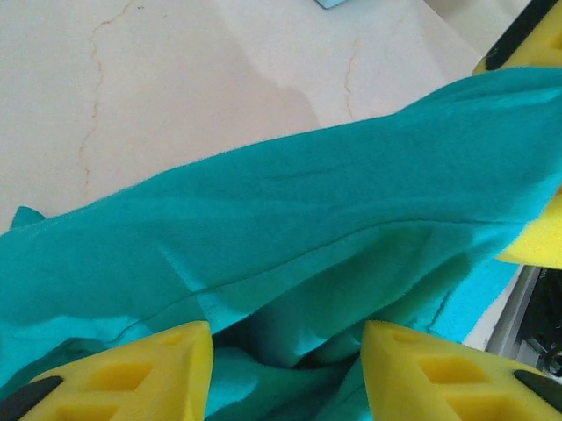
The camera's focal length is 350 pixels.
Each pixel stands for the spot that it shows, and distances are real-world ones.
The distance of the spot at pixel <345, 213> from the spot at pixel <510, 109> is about 1.5 in.
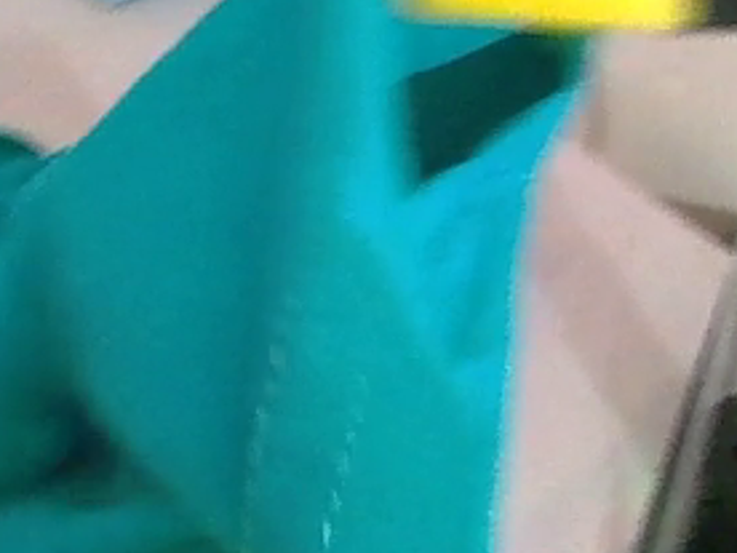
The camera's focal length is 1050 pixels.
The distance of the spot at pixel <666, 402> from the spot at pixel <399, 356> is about 20.3 in.
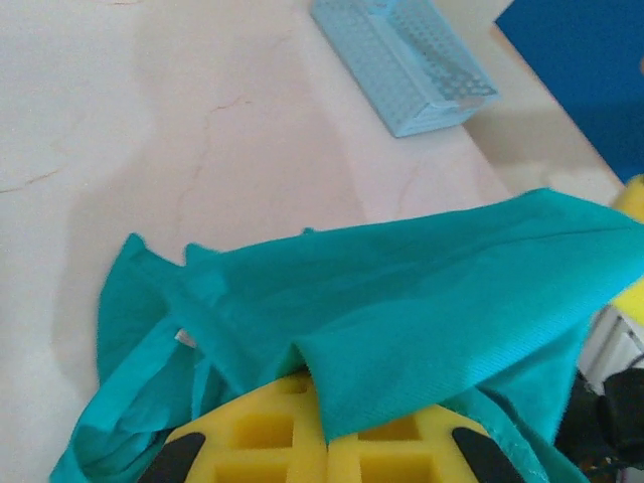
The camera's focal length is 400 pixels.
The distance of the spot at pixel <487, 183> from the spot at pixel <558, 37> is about 9.7 in.
